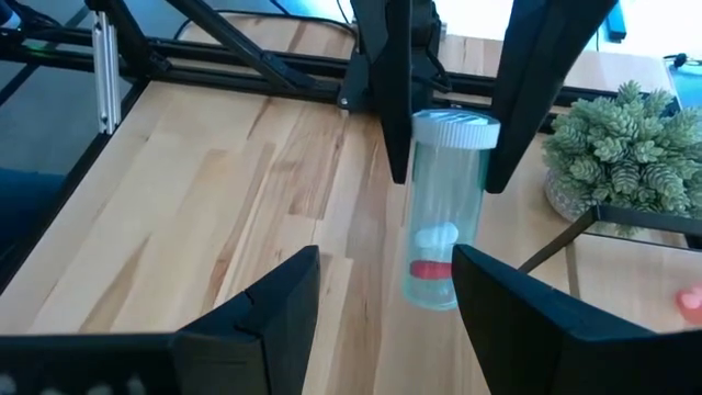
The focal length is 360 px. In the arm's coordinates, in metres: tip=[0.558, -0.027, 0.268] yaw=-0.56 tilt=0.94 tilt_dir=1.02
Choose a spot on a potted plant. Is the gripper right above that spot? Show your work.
Potted plant: at (626, 144)
Going straight down, the gripper lands at: (370, 373)
Error right in the image ~ 0.224 m
Error up in the image ~ 0.165 m
Image right, in the arm's axes = (cos(yaw), sin(yaw)) = (cos(-0.56), sin(-0.56)) = (0.847, -0.531)
Image up, in the arm's axes = (-sin(yaw), cos(yaw)) = (0.531, 0.847)
Move = error right * image right + error up * image up = 0.224 * (0.847, -0.531) + 0.165 * (0.531, 0.847) = (0.277, 0.021) m
Goal = tip + move = (0.558, -0.027) + (0.277, 0.021) = (0.835, -0.006) m
Length of the move = sqrt(0.277**2 + 0.021**2) = 0.278 m
Lined up (within 0.02 m)? 0.278 >= 0.02, so no
